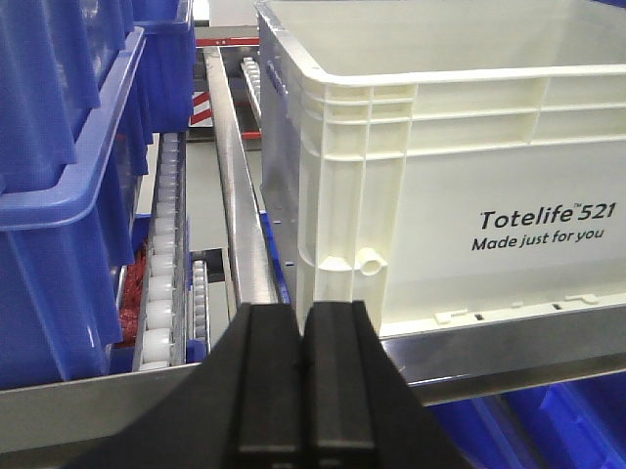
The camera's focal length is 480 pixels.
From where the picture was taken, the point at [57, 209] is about 26 centimetres away.
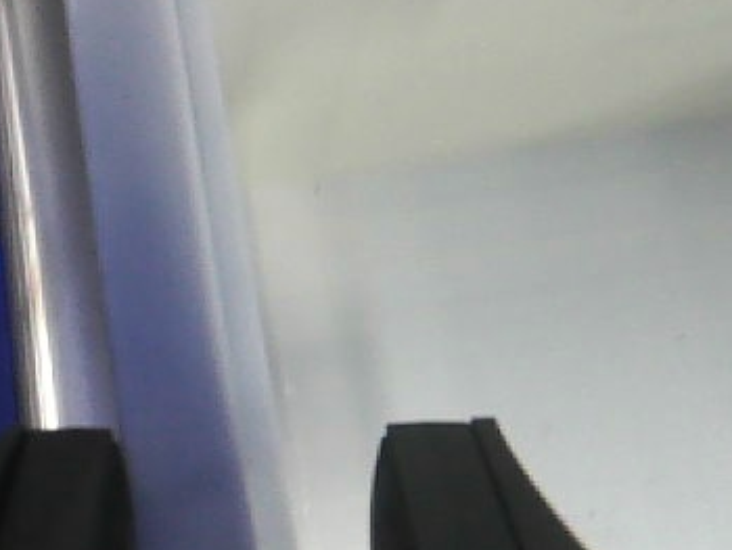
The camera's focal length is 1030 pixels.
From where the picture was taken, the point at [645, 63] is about 32 centimetres away.
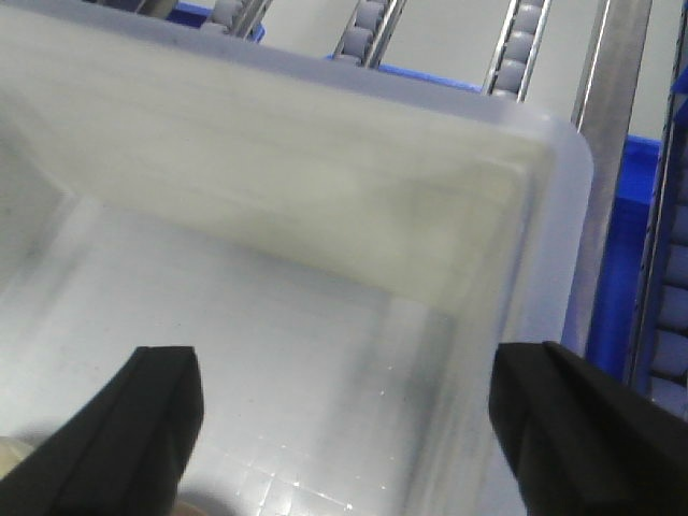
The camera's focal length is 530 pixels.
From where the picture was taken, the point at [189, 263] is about 43 centimetres away.
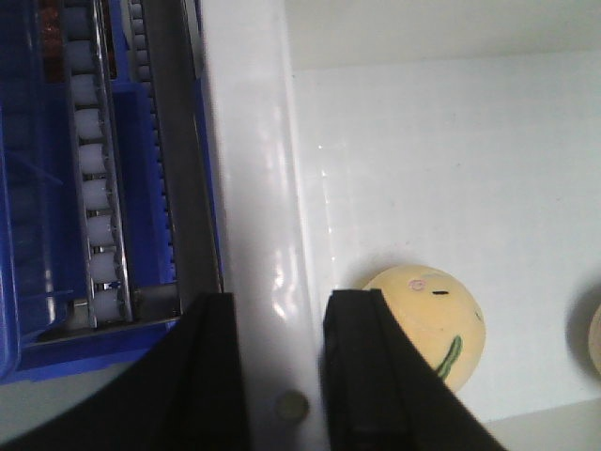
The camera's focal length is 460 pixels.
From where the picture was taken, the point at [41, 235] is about 40 centimetres away.
